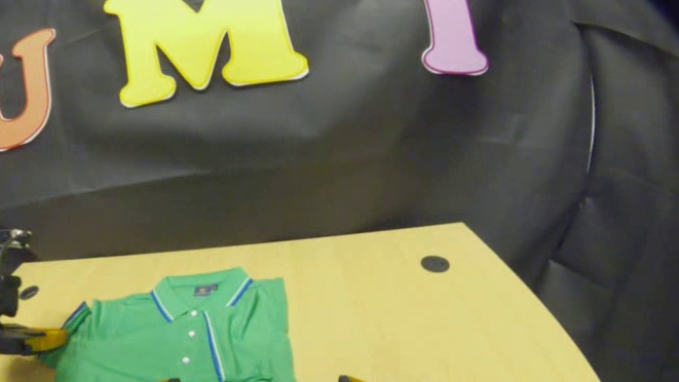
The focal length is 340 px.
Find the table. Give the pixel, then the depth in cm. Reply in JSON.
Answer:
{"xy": [468, 348], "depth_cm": 38.0}

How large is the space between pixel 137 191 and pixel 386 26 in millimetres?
605

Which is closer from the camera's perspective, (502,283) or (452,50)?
(502,283)

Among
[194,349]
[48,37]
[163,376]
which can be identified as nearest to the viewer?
[163,376]

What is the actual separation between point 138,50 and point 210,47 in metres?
0.139

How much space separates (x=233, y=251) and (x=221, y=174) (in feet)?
0.598

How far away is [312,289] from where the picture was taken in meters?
0.514

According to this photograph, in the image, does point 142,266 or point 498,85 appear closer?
point 142,266

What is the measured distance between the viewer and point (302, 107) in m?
0.568

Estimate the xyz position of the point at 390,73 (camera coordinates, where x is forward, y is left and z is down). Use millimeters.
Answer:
(573, -106, -247)

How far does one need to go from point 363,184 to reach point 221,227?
301 millimetres

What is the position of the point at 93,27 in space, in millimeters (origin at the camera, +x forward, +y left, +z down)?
(439, 435, -407)

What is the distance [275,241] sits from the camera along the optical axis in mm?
666

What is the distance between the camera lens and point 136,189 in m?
0.553

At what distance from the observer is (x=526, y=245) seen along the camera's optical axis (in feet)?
2.628

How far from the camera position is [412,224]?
2.341ft

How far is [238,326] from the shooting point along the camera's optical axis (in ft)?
1.338

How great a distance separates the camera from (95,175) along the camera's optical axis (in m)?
0.522
